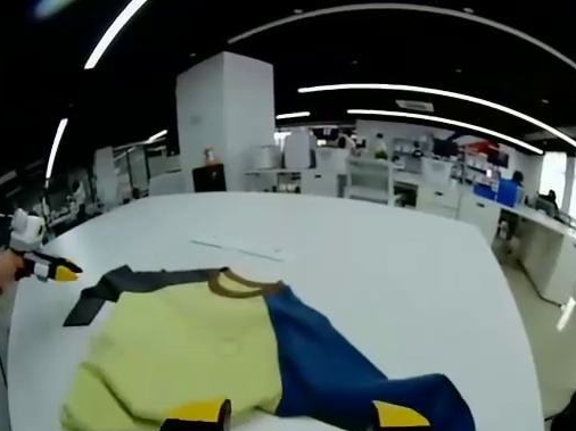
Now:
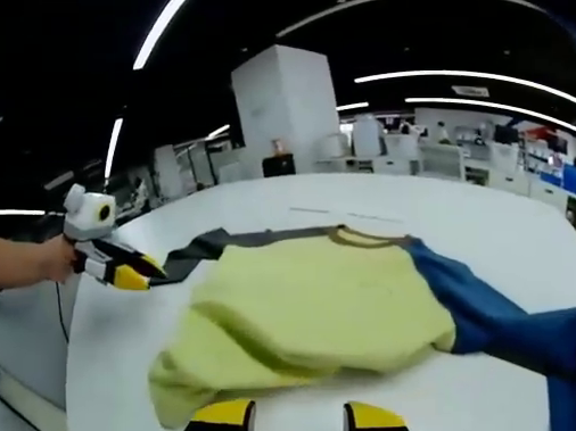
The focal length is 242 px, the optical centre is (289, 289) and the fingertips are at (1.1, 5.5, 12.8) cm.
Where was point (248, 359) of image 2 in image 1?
[119, 410]
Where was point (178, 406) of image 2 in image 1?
out of view
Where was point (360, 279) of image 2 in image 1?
[219, 335]
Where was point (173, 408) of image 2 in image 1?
out of view
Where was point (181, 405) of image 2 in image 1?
out of view
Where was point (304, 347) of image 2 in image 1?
[151, 406]
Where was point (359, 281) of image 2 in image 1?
[217, 338]
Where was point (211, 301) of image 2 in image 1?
[92, 363]
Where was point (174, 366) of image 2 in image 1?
[71, 415]
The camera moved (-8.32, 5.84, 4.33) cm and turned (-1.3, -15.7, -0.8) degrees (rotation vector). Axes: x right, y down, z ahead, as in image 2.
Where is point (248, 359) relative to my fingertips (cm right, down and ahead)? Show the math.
Match in image 1: (119, 410)
Lens distortion: too large to triangulate
Depth by eye ≈ 16.3 cm
Right of the camera ≈ -2.9 cm
Down from the camera ≈ 4.9 cm
Offset = (right, down, depth) - fingertips = (-2.9, 4.9, 16.3) - (1.1, 5.5, 12.8) = (-4.0, -0.6, 3.5) cm
Would closing now pinch that exact spot? no
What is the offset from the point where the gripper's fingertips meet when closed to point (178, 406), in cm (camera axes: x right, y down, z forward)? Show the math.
Match in image 1: out of view, so can't triangulate
Depth by eye ≈ 13.8 cm
Right of the camera ≈ -7.6 cm
Down from the camera ≈ 8.0 cm
Offset = (right, down, depth) - fingertips = (-7.6, 8.0, 13.8) - (1.1, 5.5, 12.8) = (-8.7, 2.5, 1.0) cm
Would closing now pinch that exact spot? no
